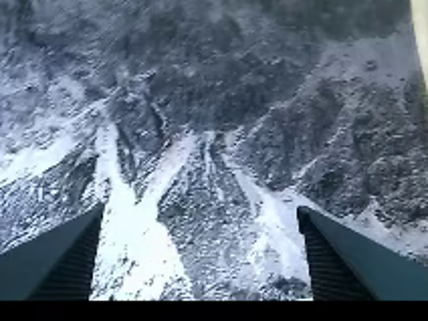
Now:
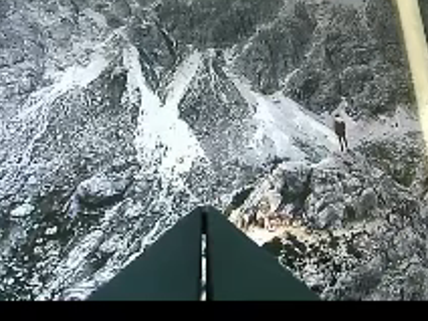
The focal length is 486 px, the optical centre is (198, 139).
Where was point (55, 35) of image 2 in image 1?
[15, 106]
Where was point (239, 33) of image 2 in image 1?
[247, 112]
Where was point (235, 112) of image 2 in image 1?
[232, 213]
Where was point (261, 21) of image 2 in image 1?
[276, 98]
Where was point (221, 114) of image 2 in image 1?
[213, 215]
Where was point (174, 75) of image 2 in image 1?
[159, 163]
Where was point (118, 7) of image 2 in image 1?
[101, 75]
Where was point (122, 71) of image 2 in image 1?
[91, 156]
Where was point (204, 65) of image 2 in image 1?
[199, 151]
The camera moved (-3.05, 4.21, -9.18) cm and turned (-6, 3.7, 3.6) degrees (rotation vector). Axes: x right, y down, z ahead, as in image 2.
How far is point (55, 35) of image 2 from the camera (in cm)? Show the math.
Match in image 1: (15, 106)
Lens distortion: small
Corrected for the turn = (15, 106) rotated by (6, -3.7, -3.6) degrees = (-28, 66)
Parallax in x = -28 - 55 = -83 px
Pixels from centre = -28 - 198 = -226 px
Depth = (focal length * move right - pixels from centre * move ahead) / parallax = (486 * (-3.05) - (-226) * (-9.18)) / (-83) = (-1482.3 - 2074.68) / (-83) = -3556.98 / (-83) = 42.9 cm
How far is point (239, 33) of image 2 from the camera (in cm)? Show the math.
Match in image 1: (247, 112)
Lens distortion: small
Corrected for the turn = (247, 112) rotated by (6, -3.7, -3.6) degrees = (212, 59)
Parallax in x = 212 - 239 = -27 px
Pixels from centre = 212 - 198 = 14 px
Depth = (focal length * move right - pixels from centre * move ahead) / parallax = (486 * (-3.05) - 14 * (-9.18)) / (-27) = (-1482.3 - (-128.52)) / (-27) = -1353.78 / (-27) = 50.1 cm
